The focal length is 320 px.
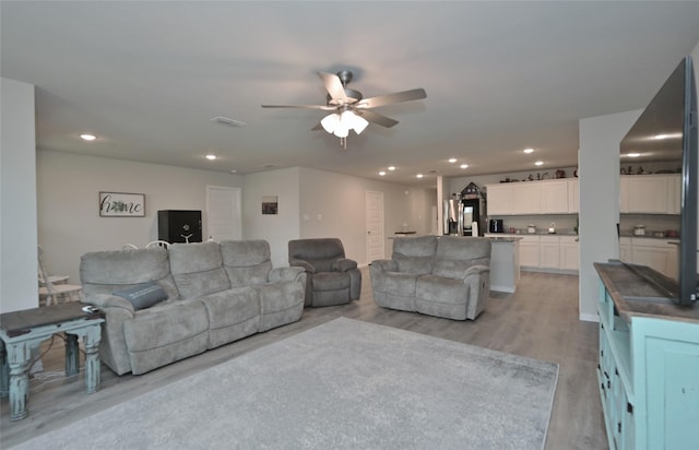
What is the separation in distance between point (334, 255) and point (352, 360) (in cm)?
258

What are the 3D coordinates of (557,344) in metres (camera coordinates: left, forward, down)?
(-2.06, 3.16, 1.18)

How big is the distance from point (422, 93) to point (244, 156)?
4283 millimetres

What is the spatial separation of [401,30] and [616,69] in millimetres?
1919

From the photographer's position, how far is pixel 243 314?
3342mm

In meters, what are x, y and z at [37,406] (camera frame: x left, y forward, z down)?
(2.15, 2.20, 1.25)

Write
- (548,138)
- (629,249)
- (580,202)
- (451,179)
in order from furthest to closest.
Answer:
(451,179), (548,138), (580,202), (629,249)

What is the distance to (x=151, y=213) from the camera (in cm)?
628

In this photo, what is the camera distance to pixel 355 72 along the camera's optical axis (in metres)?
2.51

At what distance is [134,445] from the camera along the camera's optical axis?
1785 millimetres

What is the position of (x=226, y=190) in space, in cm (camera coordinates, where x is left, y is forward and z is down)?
(294, 764, -82)

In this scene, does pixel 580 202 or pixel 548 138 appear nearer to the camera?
pixel 580 202

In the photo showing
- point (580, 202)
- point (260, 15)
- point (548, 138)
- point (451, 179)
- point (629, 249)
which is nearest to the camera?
point (260, 15)

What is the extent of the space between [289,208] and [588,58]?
5524 mm

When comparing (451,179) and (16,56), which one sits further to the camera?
(451,179)

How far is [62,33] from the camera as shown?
1.99 meters

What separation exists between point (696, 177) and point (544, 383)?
178 cm

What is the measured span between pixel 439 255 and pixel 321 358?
2.55 meters

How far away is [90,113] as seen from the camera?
3418 millimetres

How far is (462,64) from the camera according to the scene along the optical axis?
2441mm

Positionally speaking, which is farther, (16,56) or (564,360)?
(564,360)

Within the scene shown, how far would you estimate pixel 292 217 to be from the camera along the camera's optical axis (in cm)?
684

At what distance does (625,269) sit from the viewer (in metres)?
2.31
